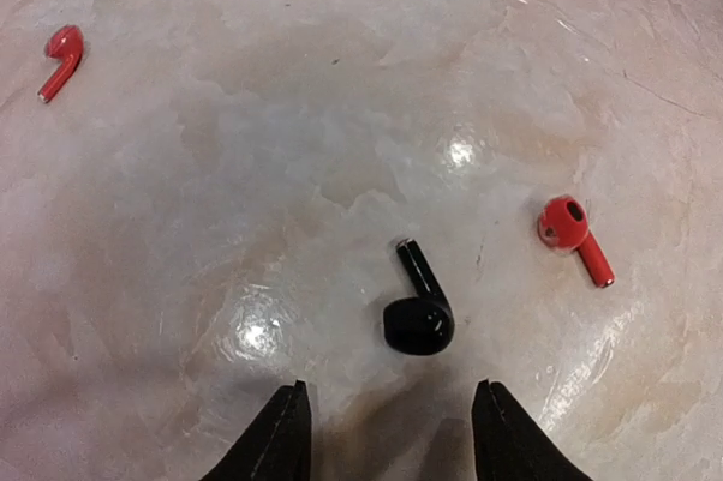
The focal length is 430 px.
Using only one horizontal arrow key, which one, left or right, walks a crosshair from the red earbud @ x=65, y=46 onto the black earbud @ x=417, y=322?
Right
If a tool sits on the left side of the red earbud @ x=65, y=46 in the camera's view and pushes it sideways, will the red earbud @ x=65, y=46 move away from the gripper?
No
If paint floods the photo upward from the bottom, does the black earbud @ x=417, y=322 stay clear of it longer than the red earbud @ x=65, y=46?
No
